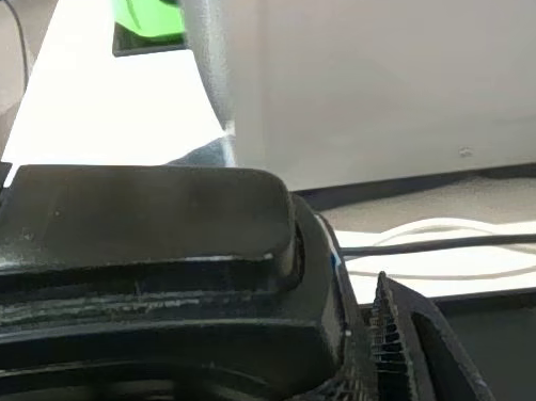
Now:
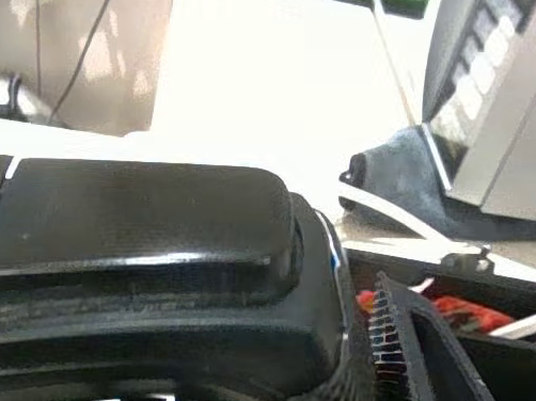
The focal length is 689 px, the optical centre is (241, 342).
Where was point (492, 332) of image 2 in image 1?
hidden
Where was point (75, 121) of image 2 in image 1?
hidden
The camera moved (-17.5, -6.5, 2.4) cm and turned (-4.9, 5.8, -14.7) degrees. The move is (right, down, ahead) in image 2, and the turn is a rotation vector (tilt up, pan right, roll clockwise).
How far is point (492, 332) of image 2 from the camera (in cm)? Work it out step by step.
Same point in image 1: hidden, so can't triangulate
Depth ~ 33.1 cm
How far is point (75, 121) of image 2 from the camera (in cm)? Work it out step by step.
Same point in image 1: hidden, so can't triangulate
Depth ~ 175.4 cm
